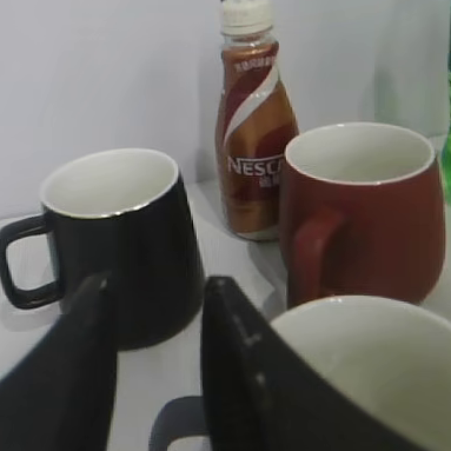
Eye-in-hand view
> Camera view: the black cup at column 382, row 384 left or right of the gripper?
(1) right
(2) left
(1) right
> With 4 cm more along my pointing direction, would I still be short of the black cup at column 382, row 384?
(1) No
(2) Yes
(2) Yes
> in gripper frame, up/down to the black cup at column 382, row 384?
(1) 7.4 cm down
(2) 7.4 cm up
(1) 7.4 cm down
